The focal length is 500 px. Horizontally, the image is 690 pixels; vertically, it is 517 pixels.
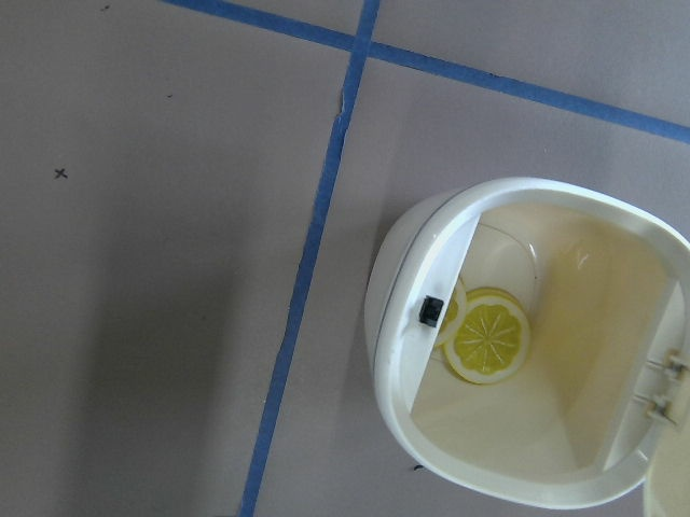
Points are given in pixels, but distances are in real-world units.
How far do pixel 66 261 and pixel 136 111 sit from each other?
10.6cm

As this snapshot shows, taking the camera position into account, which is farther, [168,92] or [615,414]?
[168,92]

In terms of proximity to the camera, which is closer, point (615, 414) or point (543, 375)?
point (615, 414)

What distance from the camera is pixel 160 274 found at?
32.4 cm

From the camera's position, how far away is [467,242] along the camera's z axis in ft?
0.668

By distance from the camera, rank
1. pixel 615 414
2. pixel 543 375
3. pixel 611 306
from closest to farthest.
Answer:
pixel 615 414
pixel 611 306
pixel 543 375

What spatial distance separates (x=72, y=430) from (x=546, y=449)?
29.5 cm

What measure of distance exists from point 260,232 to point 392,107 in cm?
11.8

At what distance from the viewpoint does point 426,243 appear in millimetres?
199

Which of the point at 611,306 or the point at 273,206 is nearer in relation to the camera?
the point at 611,306

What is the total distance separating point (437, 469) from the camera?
0.215 m

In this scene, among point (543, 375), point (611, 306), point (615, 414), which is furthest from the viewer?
point (543, 375)

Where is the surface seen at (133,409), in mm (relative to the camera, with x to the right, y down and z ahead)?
(-142, 102, 332)

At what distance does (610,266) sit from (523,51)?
150mm

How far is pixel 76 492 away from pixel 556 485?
30.4cm

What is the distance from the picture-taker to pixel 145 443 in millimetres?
335

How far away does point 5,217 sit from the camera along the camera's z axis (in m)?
0.315

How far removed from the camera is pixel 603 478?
22.4 centimetres

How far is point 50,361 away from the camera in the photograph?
0.326 m

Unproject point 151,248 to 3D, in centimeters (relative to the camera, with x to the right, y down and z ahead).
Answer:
(-12.6, -0.6, 32.2)

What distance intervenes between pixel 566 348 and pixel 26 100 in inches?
14.39

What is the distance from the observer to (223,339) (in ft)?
1.085

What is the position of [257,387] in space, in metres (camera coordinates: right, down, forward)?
(-0.060, 0.088, 0.335)
